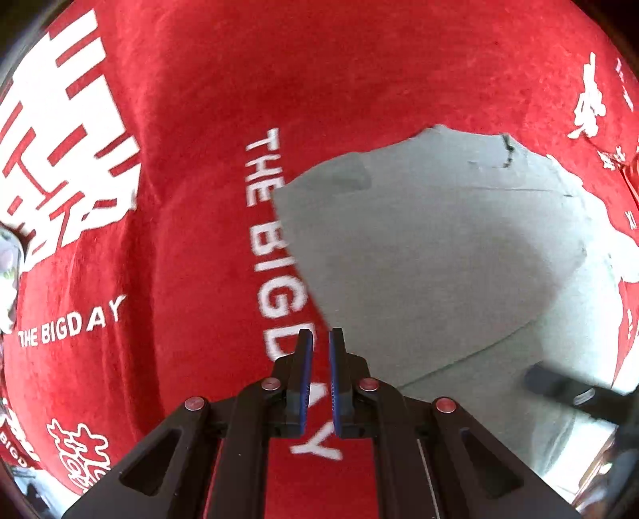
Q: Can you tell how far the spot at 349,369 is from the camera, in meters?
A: 0.089 meters.
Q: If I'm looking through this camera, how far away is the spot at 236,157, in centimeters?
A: 21.8 centimeters.
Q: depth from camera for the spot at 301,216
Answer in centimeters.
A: 17.4 centimeters.
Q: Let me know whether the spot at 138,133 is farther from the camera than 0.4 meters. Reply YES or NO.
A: NO.
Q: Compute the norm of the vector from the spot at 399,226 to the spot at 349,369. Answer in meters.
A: 0.119 meters.
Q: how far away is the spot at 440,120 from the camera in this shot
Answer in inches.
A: 8.2 inches.
